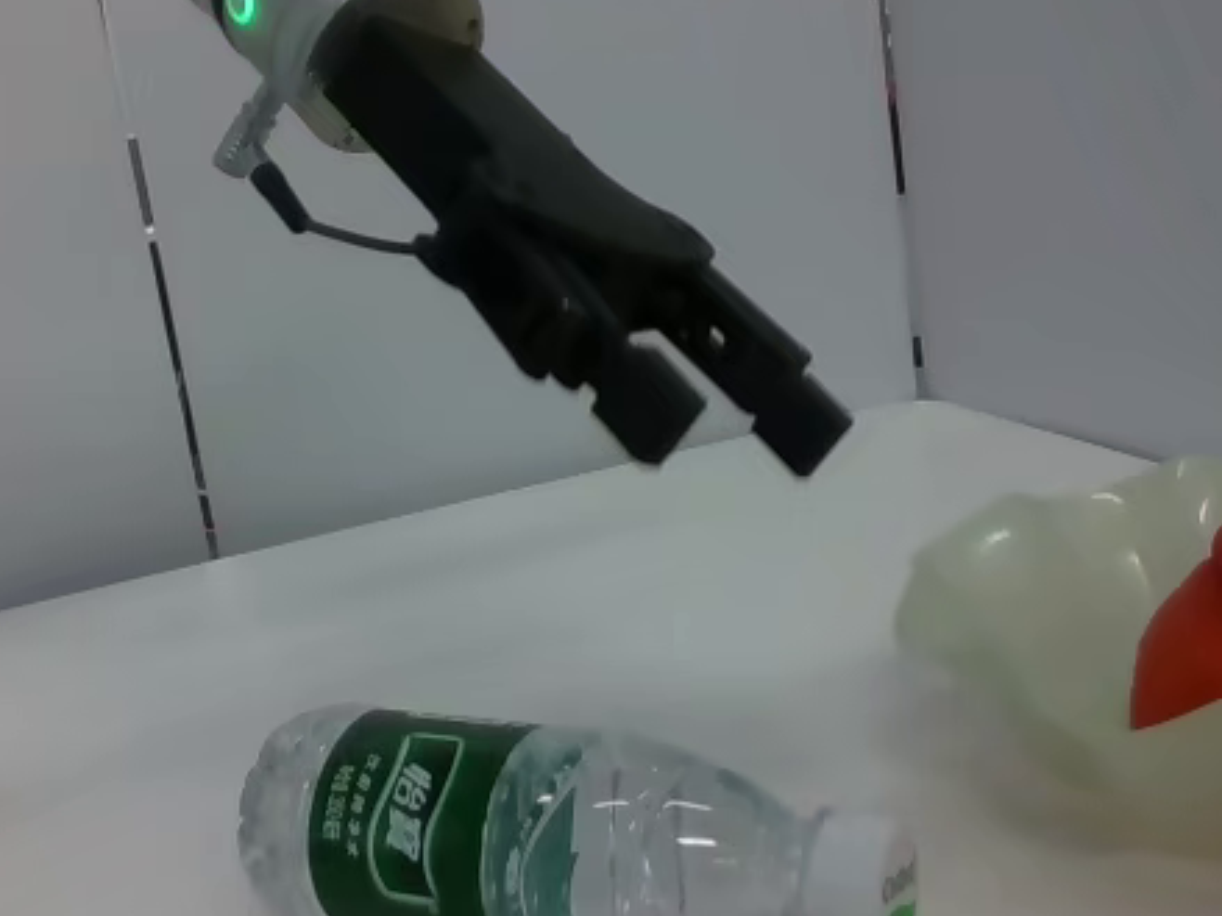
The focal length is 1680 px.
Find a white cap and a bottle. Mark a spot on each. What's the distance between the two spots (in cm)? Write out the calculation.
White cap: pixel (861, 875), depth: about 38.3 cm
Bottle: pixel (588, 858), depth: about 40.4 cm
Gap in the image plane: about 6.1 cm
Depth gap = 40.4 - 38.3 = 2.1 cm
Distance = sqrt(gap in the image plane^2 + depth gap^2) = sqrt(6.1^2 + 2.1^2) = 6.5 cm
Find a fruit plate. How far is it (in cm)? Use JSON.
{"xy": [1028, 602], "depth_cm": 54.4}
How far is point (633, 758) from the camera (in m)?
0.420
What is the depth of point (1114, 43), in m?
0.742
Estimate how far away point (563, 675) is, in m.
0.627
